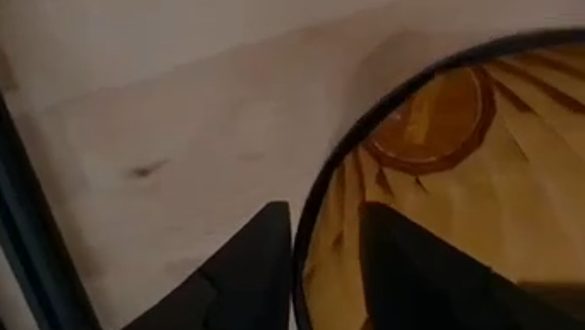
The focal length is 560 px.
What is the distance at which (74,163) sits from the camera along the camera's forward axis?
27.5 cm

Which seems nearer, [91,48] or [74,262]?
[91,48]

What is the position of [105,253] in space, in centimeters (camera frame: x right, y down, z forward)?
(-9.8, 4.6, 28.9)

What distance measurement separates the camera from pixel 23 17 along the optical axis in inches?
10.00

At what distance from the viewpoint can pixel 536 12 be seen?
0.773ft

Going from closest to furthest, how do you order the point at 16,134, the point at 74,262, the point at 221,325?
the point at 221,325, the point at 16,134, the point at 74,262

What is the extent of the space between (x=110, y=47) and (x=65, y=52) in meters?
0.023

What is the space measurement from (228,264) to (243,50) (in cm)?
18.5

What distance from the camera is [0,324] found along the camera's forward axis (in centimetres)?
30.4

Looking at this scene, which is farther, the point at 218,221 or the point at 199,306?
the point at 218,221

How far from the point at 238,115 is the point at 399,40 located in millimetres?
81

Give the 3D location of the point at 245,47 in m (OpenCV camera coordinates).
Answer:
(-0.022, -0.054, 0.250)

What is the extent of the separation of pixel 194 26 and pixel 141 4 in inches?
1.04

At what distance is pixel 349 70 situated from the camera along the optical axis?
0.249 m

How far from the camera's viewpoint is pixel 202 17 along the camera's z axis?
9.74 inches

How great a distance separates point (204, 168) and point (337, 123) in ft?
0.224

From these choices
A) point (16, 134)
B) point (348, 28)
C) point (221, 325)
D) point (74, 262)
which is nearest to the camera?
point (221, 325)

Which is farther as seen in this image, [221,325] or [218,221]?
[218,221]

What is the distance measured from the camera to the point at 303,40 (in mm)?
247

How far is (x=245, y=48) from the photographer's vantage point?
0.250 m

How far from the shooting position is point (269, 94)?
25.6cm

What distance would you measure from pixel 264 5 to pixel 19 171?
0.478ft

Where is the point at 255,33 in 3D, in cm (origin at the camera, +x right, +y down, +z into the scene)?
(-1.7, -6.0, 24.7)
